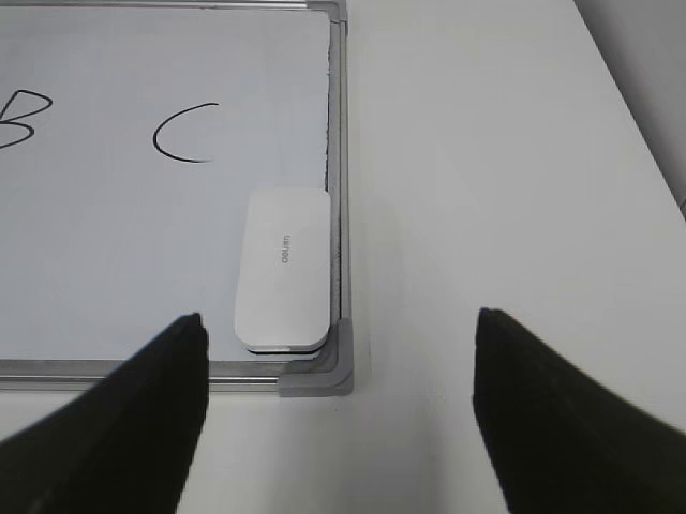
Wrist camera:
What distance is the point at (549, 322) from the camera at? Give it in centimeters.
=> Roughly 36.7 cm.
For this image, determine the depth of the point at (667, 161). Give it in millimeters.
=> Approximately 476 mm.
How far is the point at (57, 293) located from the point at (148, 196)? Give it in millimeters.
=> Best guess: 100 mm.
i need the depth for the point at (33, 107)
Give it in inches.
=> I'd say 19.1 in.
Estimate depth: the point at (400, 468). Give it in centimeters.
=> I'd say 30.8 cm.
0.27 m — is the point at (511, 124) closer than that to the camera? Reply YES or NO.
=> NO.
